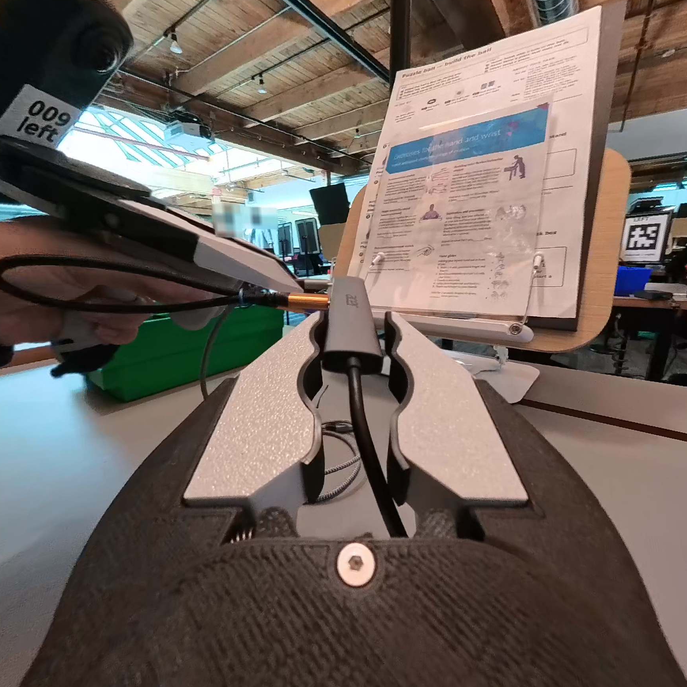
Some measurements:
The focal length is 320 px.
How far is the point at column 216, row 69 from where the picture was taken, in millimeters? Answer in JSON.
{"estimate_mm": 4275}

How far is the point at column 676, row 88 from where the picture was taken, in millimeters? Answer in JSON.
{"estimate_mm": 4476}

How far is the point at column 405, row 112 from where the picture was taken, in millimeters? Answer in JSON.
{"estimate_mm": 504}

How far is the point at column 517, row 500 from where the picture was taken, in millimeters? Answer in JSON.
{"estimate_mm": 61}

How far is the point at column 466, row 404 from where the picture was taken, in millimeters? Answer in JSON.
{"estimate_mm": 83}

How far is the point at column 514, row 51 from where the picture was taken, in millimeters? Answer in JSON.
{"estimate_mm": 437}

